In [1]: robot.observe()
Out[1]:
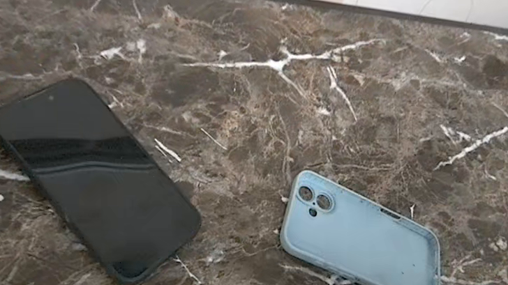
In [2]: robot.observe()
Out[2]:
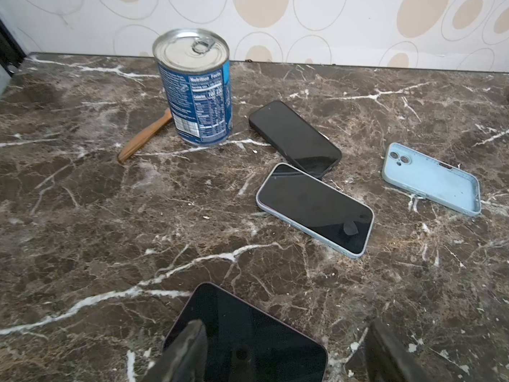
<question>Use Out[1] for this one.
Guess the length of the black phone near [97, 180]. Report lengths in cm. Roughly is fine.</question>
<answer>I'd guess 15 centimeters.</answer>
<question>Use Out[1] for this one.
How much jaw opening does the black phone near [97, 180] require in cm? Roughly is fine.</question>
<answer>It measures about 7 centimeters.</answer>
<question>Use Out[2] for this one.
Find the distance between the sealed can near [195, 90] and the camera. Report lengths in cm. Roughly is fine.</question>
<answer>Roughly 28 centimeters from the viewpoint.</answer>
